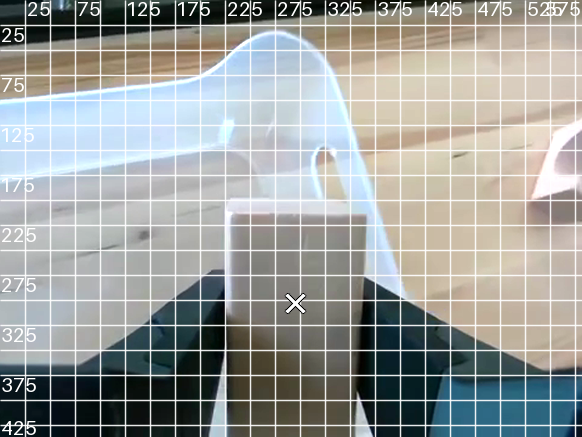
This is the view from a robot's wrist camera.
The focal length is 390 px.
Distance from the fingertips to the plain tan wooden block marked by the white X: 2.6 centimeters.
